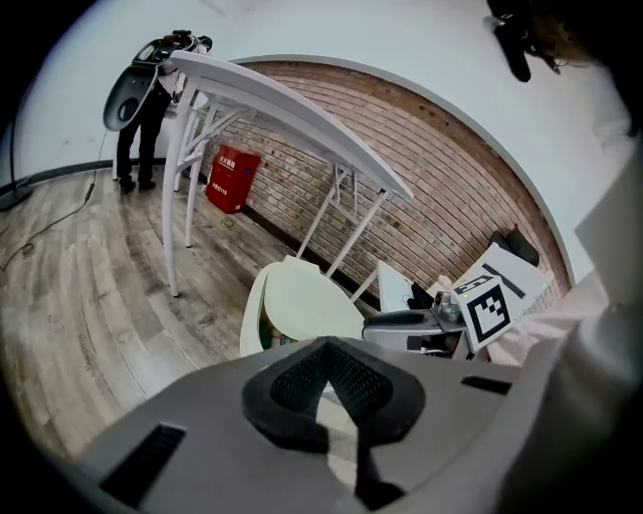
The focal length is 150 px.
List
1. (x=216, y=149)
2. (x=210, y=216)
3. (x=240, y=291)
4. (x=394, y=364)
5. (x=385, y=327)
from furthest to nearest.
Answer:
(x=216, y=149)
(x=210, y=216)
(x=240, y=291)
(x=385, y=327)
(x=394, y=364)

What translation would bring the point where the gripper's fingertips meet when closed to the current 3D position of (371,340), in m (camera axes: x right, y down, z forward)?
(0.052, 0.050, 0.061)

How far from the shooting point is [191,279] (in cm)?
57.1

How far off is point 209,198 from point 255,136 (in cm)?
70.1

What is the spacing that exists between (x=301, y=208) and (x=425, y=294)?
0.971m

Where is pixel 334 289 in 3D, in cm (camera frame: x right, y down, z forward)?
(2.8, 8.0, 38.5)

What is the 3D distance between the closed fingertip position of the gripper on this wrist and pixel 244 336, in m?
0.169

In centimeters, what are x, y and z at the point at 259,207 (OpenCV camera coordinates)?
(-55.6, -45.3, 123.2)

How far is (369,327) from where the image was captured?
18.4 centimetres

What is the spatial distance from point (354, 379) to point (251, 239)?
1148mm

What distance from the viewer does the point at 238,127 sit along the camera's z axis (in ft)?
3.448

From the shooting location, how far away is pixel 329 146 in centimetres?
38.7

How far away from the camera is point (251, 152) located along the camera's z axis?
1.091m

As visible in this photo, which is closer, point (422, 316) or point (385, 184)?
point (422, 316)

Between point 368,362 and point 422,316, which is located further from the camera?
point 422,316

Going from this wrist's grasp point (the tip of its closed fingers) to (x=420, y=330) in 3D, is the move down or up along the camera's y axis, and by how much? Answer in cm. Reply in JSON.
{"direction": "down", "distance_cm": 3.0}

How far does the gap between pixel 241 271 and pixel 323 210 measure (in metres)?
0.618

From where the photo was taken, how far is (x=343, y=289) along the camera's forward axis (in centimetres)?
114.6

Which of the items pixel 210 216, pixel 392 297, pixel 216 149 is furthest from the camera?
pixel 216 149

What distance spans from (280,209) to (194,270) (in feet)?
2.559

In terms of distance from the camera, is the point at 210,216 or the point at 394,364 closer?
the point at 394,364

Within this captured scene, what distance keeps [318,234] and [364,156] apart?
0.770m

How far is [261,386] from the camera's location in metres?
0.048

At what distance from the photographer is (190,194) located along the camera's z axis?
1.772 feet

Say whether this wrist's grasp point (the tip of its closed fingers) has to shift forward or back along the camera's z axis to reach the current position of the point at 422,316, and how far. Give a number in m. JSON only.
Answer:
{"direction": "forward", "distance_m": 0.087}

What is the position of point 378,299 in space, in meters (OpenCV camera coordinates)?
(0.427, 0.318, 1.111)

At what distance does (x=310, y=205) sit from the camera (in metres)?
1.077
